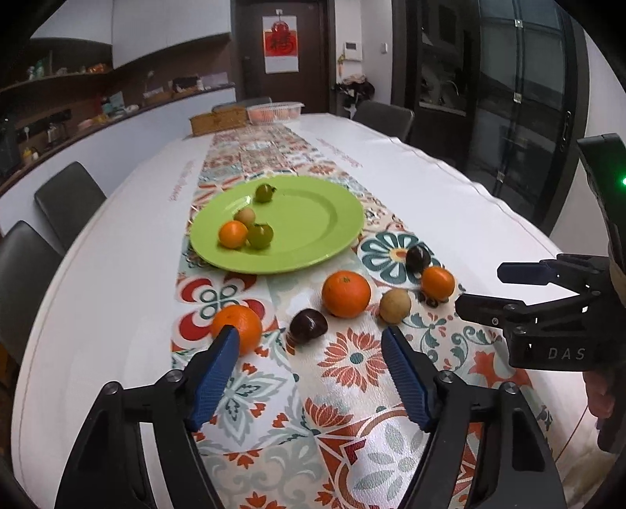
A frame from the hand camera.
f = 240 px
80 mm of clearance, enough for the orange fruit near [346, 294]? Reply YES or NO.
YES
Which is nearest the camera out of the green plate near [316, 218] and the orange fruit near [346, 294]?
Pretty sure it's the orange fruit.
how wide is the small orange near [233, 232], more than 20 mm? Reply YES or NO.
YES
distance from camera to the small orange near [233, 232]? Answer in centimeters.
About 24.5 cm.
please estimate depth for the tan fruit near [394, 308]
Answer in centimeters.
Maybe 18.2 cm.
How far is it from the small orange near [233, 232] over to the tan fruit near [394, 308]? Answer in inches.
Roughly 6.9 in in a straight line.
